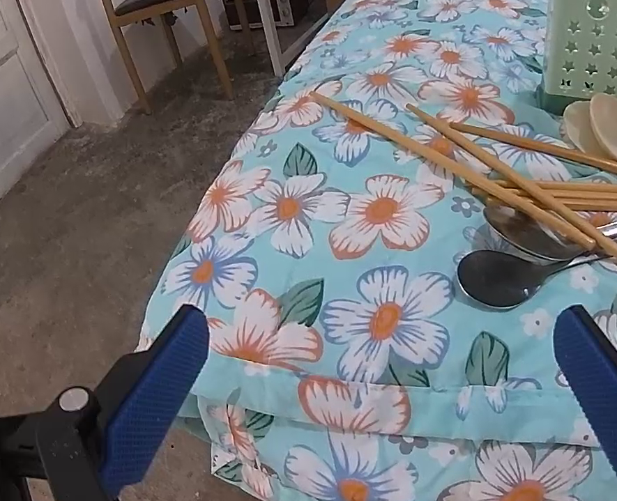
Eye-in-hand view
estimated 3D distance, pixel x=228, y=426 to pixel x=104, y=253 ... 0.903 m
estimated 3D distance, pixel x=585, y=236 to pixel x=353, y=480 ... 0.177 m
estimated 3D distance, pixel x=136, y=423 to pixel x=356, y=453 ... 0.140 m
